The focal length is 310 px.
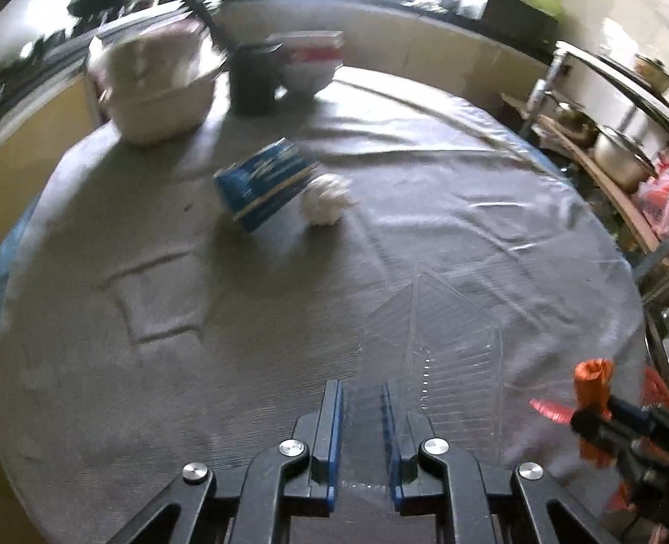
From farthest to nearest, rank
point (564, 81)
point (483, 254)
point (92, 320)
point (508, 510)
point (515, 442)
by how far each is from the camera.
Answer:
1. point (564, 81)
2. point (483, 254)
3. point (92, 320)
4. point (515, 442)
5. point (508, 510)

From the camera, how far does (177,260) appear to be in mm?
240

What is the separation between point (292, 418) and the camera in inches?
6.99

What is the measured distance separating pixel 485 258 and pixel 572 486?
0.230 m

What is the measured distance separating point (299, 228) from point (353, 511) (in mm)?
223

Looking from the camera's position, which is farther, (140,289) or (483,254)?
(483,254)

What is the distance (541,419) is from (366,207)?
0.249 metres

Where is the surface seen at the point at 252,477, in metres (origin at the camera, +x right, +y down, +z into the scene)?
(-0.021, 0.049, 0.062)

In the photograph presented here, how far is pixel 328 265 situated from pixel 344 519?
18.6cm

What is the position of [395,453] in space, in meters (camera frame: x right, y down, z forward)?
(0.017, 0.051, 0.076)

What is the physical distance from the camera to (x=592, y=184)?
0.798 m

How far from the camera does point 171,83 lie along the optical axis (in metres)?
0.284

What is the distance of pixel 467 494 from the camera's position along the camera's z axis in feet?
0.174

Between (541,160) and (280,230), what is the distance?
50.5cm

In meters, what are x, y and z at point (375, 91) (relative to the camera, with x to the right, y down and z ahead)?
(0.069, -0.340, 0.511)

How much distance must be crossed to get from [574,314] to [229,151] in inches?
16.83

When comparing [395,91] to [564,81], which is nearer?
[395,91]

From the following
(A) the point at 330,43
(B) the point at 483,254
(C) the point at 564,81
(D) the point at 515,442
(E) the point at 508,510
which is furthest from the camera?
(C) the point at 564,81

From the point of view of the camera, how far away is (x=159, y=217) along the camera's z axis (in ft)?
0.879

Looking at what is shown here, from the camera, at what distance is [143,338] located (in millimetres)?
195

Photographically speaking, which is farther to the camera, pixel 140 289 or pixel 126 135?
pixel 126 135

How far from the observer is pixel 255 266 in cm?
24.4

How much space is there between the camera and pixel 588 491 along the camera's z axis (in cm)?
14.4
